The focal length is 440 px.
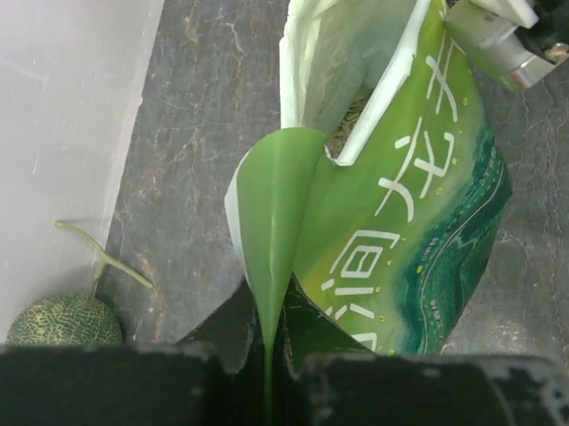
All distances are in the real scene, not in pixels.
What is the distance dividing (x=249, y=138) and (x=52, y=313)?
0.909ft

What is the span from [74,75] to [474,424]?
52.0cm

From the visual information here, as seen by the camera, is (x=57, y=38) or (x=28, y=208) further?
(x=28, y=208)

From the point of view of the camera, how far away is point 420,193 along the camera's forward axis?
0.617ft

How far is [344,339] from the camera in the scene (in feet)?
0.27

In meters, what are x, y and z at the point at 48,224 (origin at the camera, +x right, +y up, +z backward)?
(-0.271, -0.013, -0.493)

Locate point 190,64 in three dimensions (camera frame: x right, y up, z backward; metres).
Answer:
(-0.105, 0.167, -0.486)

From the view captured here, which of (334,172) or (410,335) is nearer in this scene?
(334,172)

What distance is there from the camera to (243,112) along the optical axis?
45.1 cm

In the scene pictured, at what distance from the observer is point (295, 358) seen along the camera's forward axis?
0.229ft

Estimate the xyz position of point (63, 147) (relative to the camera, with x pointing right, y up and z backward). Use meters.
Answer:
(-0.246, 0.073, -0.478)

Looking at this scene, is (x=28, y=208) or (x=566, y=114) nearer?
(x=566, y=114)

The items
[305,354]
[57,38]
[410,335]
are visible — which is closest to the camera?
[305,354]

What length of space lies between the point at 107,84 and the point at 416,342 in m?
0.44

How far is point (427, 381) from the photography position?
3.2 cm

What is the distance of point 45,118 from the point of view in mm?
453

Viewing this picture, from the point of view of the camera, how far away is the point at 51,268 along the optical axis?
51.3 cm

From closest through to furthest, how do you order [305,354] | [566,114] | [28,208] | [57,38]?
[305,354] → [566,114] → [57,38] → [28,208]

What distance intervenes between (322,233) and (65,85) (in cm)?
42.4

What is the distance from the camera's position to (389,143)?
156mm

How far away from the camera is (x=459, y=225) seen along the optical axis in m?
0.23

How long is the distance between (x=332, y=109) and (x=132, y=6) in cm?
43.0

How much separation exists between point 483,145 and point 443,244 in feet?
0.18
